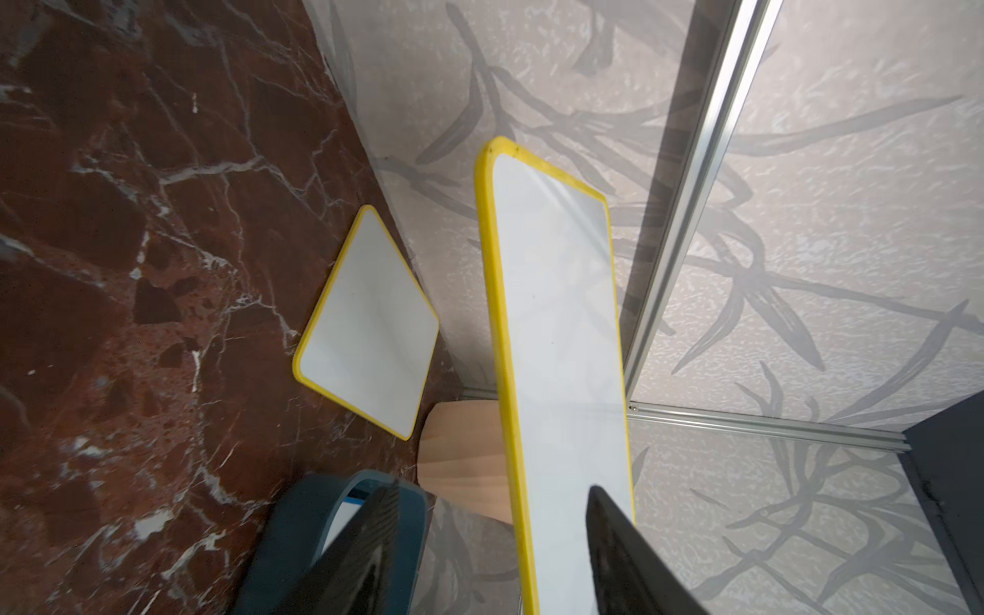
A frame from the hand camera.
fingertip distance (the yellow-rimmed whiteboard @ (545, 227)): 112mm
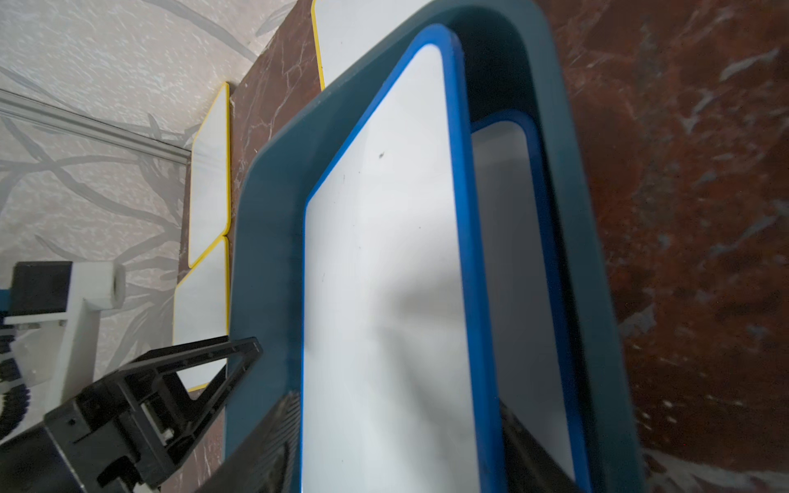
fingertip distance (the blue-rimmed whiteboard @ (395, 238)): 61mm
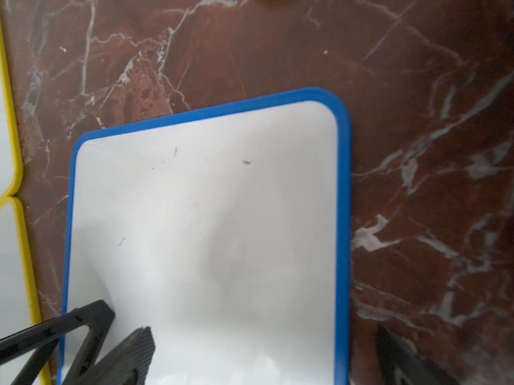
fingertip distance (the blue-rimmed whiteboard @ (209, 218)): 67mm
